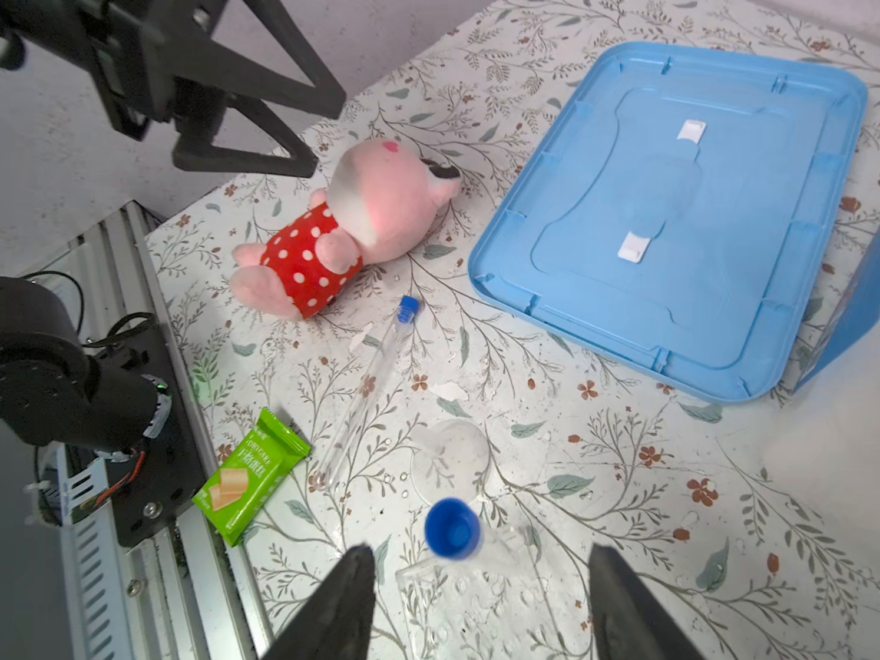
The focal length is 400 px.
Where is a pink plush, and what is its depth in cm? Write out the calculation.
Location: (366, 222)
Edge pixels: (255, 308), (425, 160)
Size in pixels = √((425 − 255)² + (308 − 160)²) = 225 px
True size ≈ 17.7 cm
Depth = focal length × true size / size in pixels = 400 × 17.7 / 225 = 31.5 cm
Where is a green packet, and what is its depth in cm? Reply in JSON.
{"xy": [232, 496], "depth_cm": 29.4}
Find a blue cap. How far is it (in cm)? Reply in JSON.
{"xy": [409, 305], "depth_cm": 34.1}
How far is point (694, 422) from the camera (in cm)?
27.0
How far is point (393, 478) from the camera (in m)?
0.292
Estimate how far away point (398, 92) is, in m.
0.501
